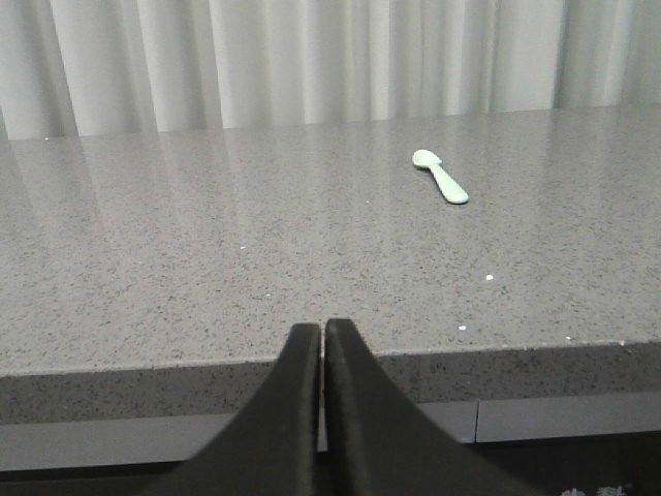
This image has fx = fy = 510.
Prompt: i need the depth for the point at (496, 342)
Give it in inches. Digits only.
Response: 12.1

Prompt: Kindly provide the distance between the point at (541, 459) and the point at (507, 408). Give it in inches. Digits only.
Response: 2.3

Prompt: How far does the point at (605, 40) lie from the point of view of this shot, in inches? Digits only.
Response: 33.8

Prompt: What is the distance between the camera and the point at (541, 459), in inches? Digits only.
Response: 14.0

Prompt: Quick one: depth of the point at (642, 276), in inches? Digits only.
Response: 14.4

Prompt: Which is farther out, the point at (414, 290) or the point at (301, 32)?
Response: point at (301, 32)

